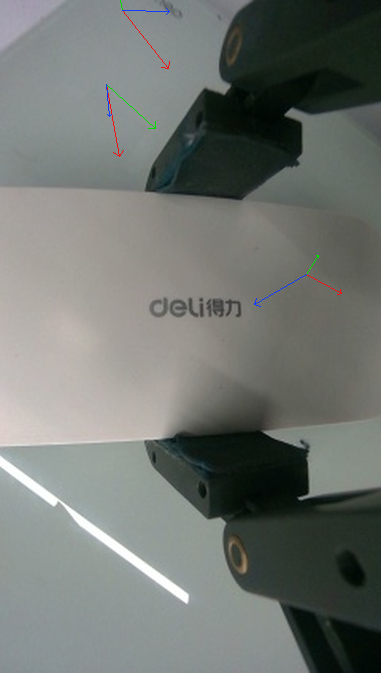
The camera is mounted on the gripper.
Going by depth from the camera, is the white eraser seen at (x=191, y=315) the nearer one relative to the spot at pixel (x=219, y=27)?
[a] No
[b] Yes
b
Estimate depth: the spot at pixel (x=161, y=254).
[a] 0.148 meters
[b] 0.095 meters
b
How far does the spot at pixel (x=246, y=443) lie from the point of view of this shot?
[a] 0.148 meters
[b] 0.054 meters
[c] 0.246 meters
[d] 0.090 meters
d
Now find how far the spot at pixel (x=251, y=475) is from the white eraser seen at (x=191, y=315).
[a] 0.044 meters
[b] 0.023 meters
a
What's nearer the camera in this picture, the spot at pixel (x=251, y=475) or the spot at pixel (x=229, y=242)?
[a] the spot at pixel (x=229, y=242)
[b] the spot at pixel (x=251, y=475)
b
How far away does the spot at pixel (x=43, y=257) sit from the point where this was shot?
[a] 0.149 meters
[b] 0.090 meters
b
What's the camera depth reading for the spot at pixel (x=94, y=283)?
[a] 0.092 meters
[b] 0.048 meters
a
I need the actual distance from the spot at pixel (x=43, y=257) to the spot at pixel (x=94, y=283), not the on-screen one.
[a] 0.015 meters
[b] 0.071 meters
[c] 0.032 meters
a
